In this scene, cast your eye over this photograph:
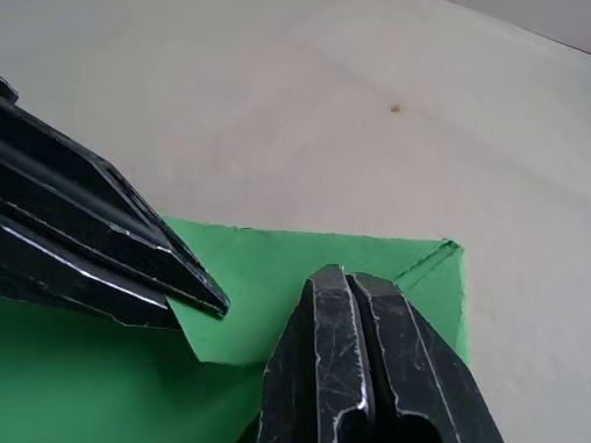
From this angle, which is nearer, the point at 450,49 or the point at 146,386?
the point at 146,386

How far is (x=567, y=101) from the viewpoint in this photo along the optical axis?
13.3 centimetres

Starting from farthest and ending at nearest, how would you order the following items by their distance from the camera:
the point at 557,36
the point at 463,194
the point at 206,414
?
1. the point at 557,36
2. the point at 463,194
3. the point at 206,414

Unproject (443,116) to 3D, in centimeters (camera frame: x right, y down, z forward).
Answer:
(4.6, -3.3, 14.0)

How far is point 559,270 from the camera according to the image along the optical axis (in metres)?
0.10

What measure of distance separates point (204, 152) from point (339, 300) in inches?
3.45

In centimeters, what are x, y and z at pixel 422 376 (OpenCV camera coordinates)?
(1.8, 2.1, 6.1)

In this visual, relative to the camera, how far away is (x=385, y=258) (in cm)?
11.3

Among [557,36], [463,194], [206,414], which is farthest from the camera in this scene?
[557,36]

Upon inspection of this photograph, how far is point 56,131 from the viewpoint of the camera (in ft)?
0.32

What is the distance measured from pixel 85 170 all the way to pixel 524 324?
10.0 centimetres

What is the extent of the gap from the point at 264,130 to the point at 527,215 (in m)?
0.08

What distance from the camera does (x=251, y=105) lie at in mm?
159

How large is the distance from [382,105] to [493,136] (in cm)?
3.7

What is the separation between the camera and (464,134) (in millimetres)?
134

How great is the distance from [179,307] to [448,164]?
0.08 m

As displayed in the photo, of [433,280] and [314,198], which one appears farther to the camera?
[314,198]

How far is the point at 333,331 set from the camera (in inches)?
2.69

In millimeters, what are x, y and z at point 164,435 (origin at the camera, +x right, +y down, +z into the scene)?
(-27, 45, 95)

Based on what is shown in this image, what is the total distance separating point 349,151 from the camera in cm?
13.9

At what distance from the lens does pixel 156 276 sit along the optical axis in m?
0.10

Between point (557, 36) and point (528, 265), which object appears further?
point (557, 36)
